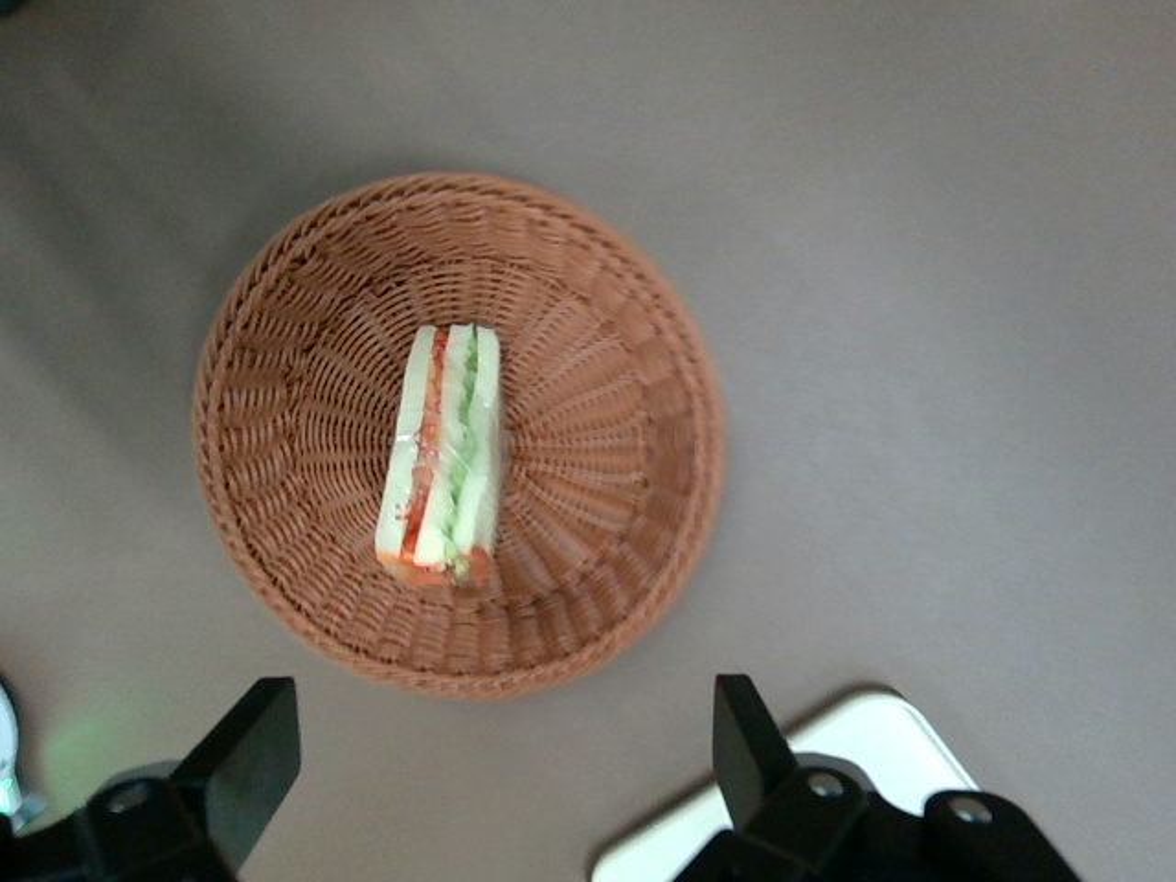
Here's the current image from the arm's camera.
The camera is 0.43 metres above the table.
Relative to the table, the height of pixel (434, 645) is 0.03 metres.
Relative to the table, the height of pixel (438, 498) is 0.11 metres.
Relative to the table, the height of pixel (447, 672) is 0.05 metres.
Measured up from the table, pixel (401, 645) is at 0.04 metres.
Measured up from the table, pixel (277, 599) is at 0.05 metres.
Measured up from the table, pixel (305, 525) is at 0.02 metres.
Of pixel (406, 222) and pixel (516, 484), pixel (406, 222) is higher.
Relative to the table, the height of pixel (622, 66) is 0.00 metres.
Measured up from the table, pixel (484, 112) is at 0.00 metres.
